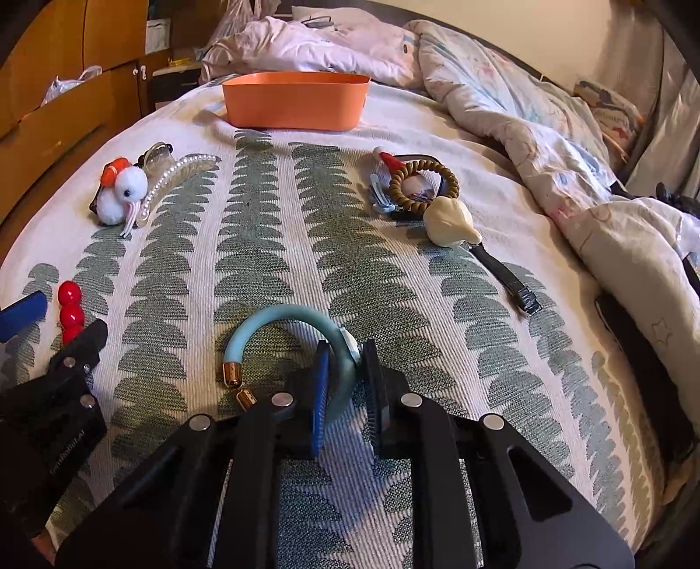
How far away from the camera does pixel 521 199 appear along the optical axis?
289 millimetres

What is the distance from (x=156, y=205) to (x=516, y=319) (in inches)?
11.37

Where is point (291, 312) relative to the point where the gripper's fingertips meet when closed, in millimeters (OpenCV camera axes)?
(-28, -21, 0)

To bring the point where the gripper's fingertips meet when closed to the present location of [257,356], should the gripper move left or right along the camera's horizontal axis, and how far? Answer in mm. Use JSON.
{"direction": "left", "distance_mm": 43}

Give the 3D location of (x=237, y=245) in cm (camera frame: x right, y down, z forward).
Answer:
(-7.0, -2.3, 16.5)

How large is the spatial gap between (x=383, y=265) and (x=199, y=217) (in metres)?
0.14

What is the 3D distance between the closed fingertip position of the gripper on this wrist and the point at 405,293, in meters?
0.05

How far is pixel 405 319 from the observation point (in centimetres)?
13.3

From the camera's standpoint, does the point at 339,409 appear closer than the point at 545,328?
Yes

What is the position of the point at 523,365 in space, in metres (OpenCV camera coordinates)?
(0.104, 0.049, 0.129)

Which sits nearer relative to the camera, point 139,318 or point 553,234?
point 139,318

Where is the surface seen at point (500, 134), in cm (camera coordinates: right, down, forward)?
(27.2, -25.7, 36.8)

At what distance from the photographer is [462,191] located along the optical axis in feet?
0.87

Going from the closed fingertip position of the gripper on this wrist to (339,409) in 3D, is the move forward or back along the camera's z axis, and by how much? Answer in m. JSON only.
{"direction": "back", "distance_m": 0.026}

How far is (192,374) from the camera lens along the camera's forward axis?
0.370 feet

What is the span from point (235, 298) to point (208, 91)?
0.54 meters

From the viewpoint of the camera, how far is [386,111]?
0.45 meters

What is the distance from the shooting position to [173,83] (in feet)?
2.97

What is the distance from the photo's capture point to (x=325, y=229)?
188 mm

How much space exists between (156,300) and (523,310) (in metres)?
0.23

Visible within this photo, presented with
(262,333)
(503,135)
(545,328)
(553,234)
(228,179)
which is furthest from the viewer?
(503,135)

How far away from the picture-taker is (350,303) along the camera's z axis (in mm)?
142

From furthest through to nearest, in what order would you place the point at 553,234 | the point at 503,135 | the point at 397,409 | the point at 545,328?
1. the point at 503,135
2. the point at 553,234
3. the point at 545,328
4. the point at 397,409

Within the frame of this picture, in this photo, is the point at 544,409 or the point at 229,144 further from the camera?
the point at 229,144

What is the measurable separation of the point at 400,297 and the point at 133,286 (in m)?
0.17

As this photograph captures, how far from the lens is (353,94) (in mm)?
268

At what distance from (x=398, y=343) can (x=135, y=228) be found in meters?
0.21
